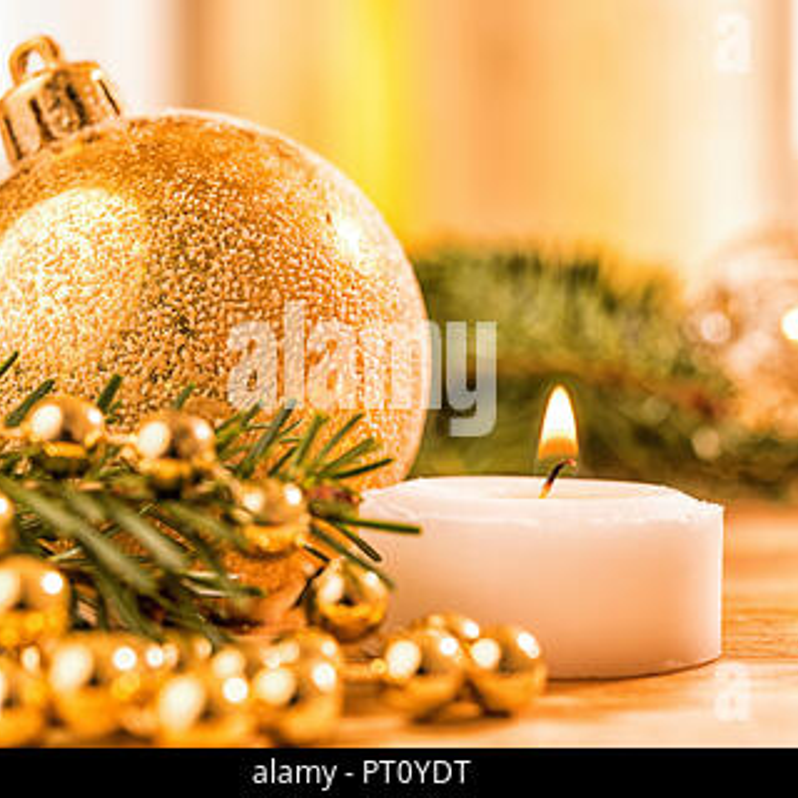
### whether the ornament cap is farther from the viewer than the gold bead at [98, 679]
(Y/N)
Y

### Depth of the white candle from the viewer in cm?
20.4

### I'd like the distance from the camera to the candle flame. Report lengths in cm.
22.3

